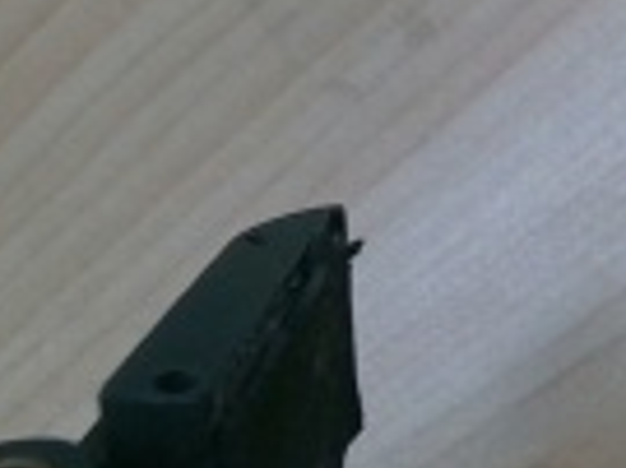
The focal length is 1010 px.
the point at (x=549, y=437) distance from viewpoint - 0.16 meters
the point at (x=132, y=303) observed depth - 0.18 meters
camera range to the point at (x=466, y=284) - 0.16 meters
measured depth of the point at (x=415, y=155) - 0.17 meters
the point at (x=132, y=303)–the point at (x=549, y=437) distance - 0.08 meters
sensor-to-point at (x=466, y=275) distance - 0.16 meters
